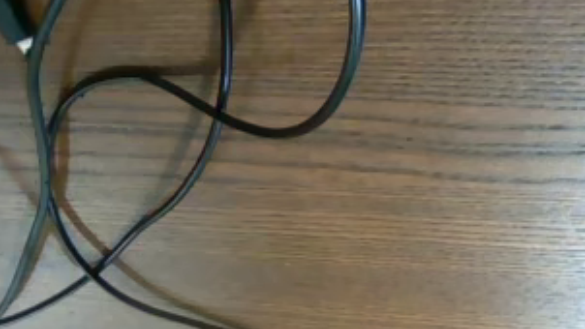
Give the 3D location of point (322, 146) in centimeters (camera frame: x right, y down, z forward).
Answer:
(1.0, -0.7, 22.0)

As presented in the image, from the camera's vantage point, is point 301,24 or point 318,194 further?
point 318,194

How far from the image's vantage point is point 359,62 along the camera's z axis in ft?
0.656

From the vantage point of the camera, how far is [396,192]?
224 millimetres

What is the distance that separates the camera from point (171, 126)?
0.751ft

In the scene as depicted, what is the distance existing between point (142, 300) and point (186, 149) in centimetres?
8.8

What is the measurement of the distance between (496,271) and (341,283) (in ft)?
0.195

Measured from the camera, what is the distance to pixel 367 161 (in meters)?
0.220

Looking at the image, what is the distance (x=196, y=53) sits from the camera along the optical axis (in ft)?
0.691

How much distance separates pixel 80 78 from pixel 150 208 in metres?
0.059

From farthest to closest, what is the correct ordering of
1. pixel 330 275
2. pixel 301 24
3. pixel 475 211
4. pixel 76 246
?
pixel 76 246, pixel 330 275, pixel 475 211, pixel 301 24

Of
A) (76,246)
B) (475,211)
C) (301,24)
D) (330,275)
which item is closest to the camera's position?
(301,24)

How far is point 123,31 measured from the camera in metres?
0.212

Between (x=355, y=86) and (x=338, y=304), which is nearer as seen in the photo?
(x=355, y=86)

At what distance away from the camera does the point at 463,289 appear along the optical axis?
0.241 m

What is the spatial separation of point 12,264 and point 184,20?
0.516 feet

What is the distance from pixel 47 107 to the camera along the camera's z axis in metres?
0.237

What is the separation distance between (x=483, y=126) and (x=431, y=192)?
31mm

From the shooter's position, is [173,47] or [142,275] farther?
[142,275]

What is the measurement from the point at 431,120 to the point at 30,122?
0.152m

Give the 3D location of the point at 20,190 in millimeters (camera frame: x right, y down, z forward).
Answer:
(-114, 11, 263)

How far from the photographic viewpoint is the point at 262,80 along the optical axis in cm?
21.1

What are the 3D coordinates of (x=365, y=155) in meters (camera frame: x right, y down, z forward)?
(0.025, -0.003, 0.218)
